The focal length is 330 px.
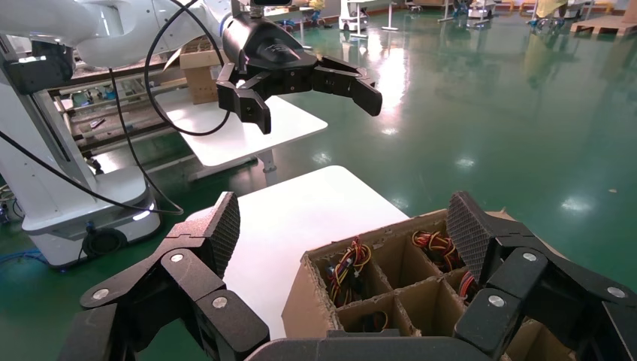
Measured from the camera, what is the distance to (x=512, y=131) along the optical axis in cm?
258.0

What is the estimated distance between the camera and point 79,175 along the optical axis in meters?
1.50

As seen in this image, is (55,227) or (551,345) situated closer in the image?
(551,345)

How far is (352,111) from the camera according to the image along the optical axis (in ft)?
10.10

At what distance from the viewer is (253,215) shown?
0.96 meters

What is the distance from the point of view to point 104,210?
1568 mm

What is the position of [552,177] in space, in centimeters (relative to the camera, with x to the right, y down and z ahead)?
(146.1, -4.4, 205.0)

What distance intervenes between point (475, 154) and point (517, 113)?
893mm

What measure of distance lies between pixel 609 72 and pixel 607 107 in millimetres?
1106

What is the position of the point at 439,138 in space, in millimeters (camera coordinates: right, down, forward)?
(926, -359, 2551)

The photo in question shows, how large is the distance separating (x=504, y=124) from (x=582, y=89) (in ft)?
4.18

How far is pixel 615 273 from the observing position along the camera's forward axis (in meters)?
1.43

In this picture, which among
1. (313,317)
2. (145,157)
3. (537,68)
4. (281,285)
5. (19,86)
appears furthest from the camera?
(537,68)

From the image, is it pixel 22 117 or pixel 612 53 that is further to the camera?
pixel 612 53

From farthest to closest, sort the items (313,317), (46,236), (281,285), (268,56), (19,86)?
(46,236), (19,86), (281,285), (313,317), (268,56)

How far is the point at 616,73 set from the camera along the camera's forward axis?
3.51 metres

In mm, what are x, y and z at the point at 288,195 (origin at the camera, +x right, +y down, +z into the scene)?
(-104, 37, 1036)

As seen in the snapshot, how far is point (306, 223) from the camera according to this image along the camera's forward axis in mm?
914

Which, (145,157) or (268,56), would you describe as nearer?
(268,56)

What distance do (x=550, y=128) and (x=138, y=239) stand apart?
3.02 meters

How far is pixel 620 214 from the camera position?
1.73 m

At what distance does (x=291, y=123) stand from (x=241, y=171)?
0.95 meters

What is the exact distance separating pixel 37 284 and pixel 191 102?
1177mm
